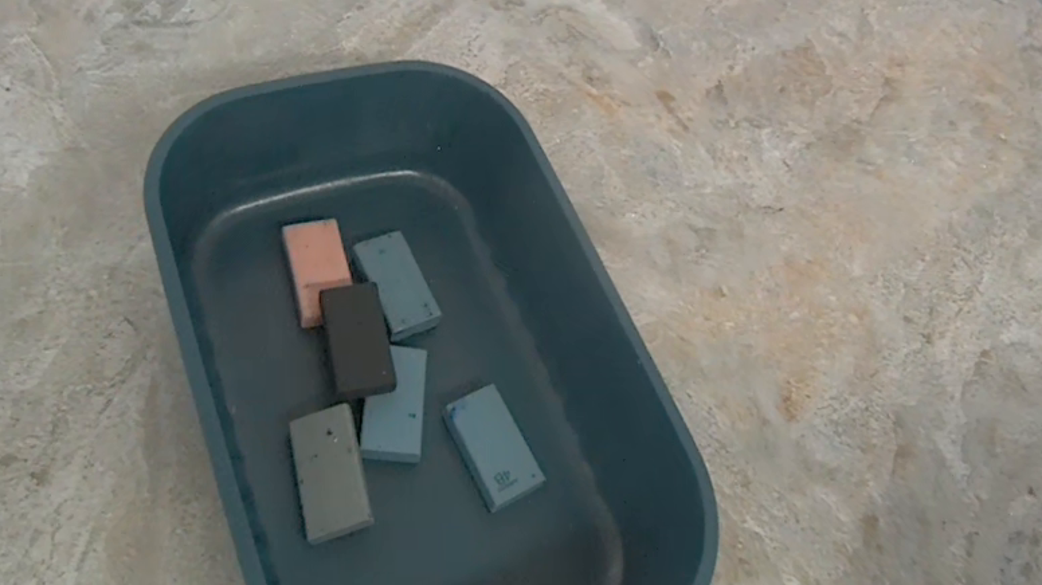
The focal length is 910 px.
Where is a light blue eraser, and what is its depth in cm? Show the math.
Position in the image: (394, 412)
Endpoints: (389, 461), (398, 346)
Span in pixels = sqrt((398 - 389)**2 + (461 - 346)**2) = 115 px
True span ~ 4.4 cm
Distance from the camera = focal length * true span / span in pixels = 910 * 4.4 / 115 = 34.8 cm
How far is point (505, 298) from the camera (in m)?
0.421
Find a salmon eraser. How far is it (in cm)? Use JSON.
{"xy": [313, 244], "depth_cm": 40.0}
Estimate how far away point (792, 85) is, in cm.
56.9
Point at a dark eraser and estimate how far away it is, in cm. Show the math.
Position in the image: (357, 333)
Endpoints: (346, 285), (367, 396)
Span in pixels = sqrt((367 - 346)**2 + (396 - 285)**2) = 113 px
True span ~ 4.5 cm
Distance from the camera = focal length * true span / span in pixels = 910 * 4.5 / 113 = 36.2 cm
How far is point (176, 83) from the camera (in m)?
0.447
